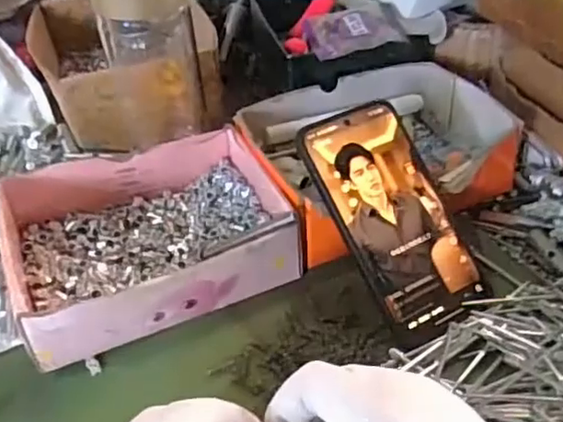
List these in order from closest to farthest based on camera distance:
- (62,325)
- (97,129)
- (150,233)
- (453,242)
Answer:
(62,325)
(453,242)
(150,233)
(97,129)

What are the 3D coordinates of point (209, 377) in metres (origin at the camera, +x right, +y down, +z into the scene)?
(-0.044, 0.103, 0.387)

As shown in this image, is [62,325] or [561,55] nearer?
[62,325]

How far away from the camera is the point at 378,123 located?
421mm

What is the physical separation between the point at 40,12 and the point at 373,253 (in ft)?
1.419

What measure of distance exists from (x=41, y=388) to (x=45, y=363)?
0.056ft

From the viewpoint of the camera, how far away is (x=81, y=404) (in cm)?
38.3

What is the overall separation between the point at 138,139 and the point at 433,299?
270mm

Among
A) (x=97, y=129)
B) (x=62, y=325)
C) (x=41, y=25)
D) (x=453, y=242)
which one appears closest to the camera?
(x=62, y=325)

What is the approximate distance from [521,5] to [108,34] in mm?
305

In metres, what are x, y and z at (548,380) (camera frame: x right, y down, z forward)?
(0.150, 0.095, 0.333)

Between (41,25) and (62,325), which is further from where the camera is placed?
(41,25)

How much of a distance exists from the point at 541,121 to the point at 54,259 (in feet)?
1.280

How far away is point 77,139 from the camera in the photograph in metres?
0.544

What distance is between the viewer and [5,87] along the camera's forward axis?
601 mm

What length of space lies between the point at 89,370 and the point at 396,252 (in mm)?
207

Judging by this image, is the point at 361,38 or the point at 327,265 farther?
the point at 361,38

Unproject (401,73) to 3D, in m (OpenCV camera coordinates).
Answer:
(0.108, -0.124, 0.543)

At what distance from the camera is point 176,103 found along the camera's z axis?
0.508 m

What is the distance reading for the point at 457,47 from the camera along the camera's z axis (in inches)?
22.39

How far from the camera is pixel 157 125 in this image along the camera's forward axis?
0.512 m

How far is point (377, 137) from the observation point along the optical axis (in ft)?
1.370

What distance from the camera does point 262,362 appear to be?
1.271 feet
